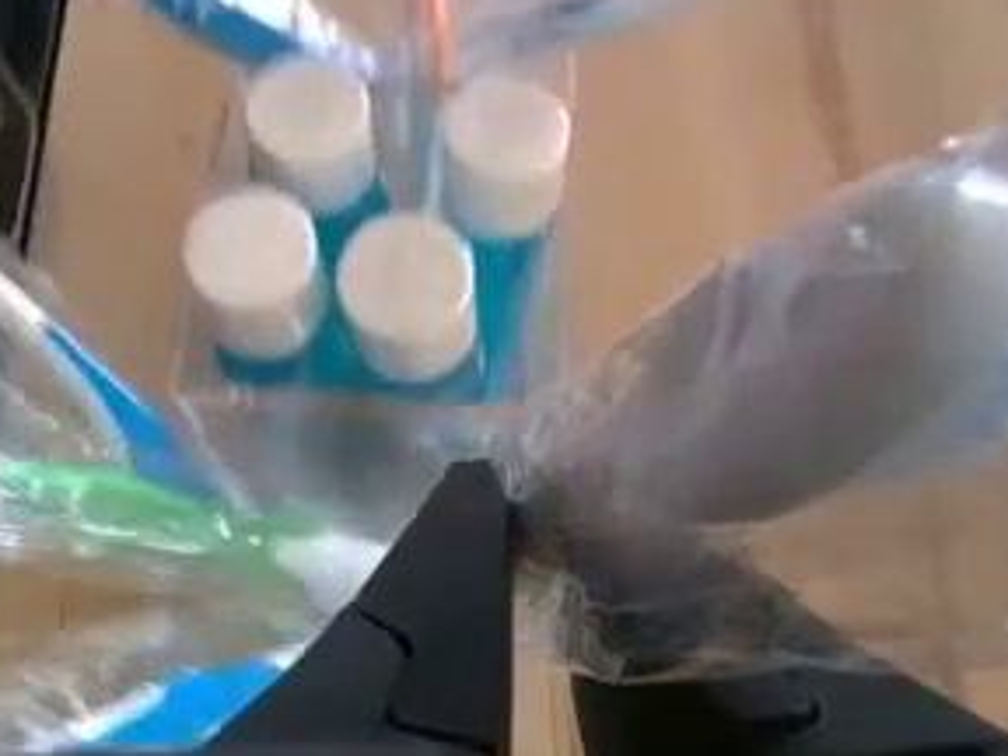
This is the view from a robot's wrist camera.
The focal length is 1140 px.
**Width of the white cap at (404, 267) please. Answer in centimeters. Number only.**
2.1

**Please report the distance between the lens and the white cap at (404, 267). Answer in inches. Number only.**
7.3

